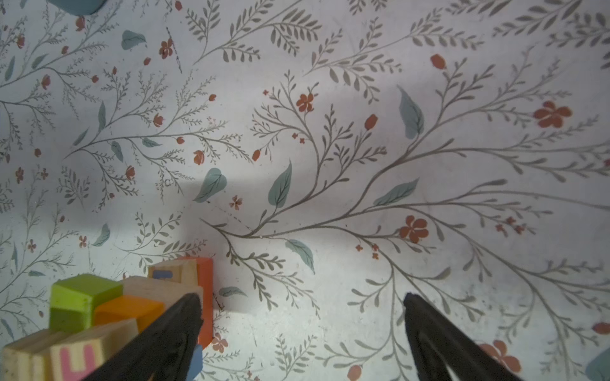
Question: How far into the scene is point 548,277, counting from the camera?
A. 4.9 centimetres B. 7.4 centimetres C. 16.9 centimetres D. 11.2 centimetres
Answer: D

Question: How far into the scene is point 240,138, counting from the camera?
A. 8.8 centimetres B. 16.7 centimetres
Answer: B

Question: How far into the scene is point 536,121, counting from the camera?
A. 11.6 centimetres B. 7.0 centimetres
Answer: A

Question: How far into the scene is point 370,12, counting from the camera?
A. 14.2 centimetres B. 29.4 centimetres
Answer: A

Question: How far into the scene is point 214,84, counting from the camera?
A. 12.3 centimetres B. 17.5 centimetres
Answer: B

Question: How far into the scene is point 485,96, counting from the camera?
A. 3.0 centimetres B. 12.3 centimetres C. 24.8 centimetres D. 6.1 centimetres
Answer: B

